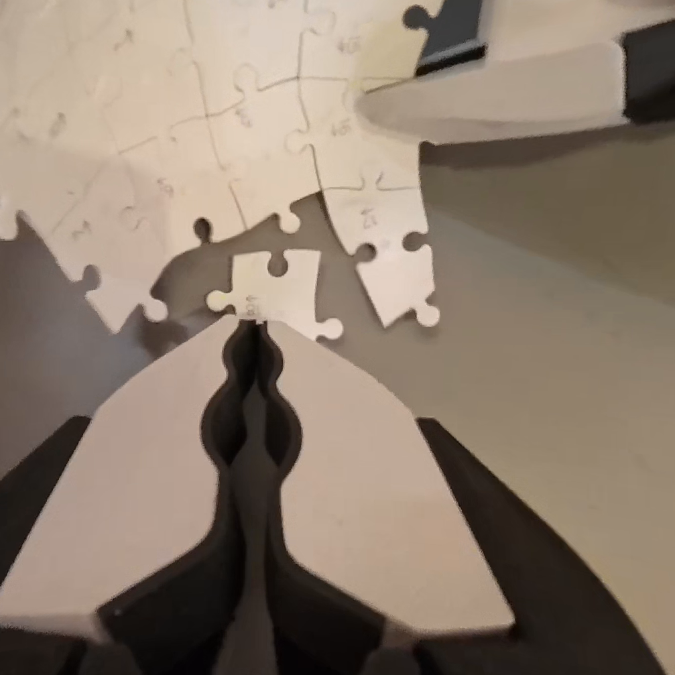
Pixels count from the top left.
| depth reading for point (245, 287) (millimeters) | 148 |
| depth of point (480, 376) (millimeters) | 154 |
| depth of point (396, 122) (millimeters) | 135 |
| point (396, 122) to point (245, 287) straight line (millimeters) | 55 |
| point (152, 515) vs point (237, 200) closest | point (152, 515) |
